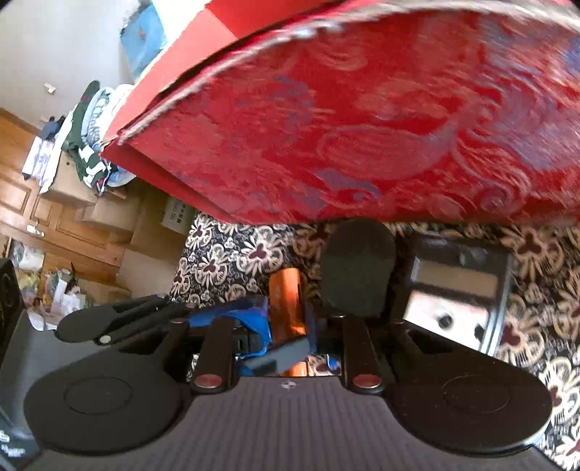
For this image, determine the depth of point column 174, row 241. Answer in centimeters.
116.5 cm
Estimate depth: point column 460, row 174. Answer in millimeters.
86 mm
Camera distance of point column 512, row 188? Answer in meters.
0.081 m
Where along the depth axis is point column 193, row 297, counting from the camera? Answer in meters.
0.224 m
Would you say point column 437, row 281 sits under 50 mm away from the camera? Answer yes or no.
no
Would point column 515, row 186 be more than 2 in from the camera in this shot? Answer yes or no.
yes
